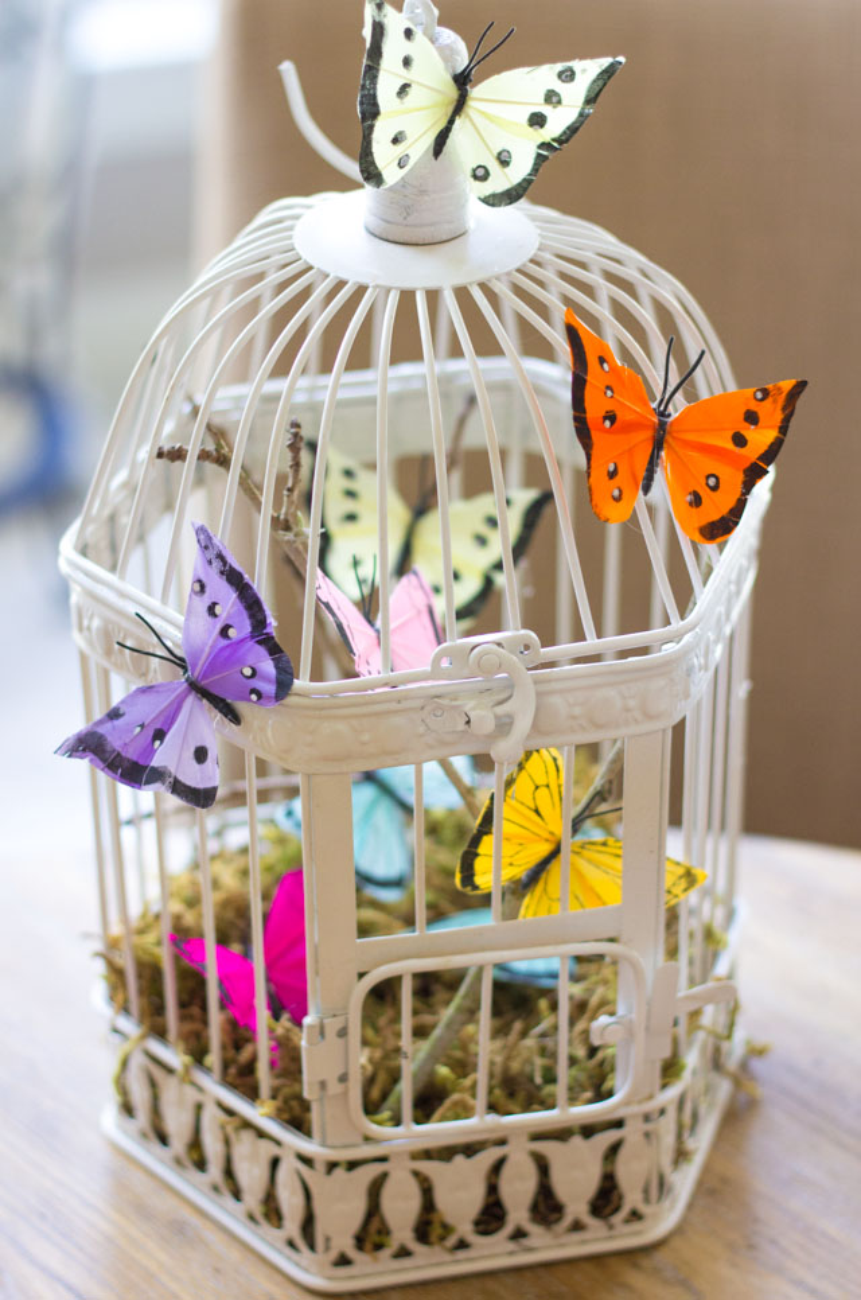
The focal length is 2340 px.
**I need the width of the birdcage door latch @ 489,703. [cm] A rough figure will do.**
3 cm

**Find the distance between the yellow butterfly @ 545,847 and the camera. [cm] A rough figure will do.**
69 cm

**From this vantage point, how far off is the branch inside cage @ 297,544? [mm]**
712 mm

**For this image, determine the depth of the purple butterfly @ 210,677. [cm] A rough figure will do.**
65 cm

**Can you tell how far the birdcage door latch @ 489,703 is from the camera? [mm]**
650 mm

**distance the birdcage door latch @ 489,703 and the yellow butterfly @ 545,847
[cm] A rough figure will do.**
6 cm

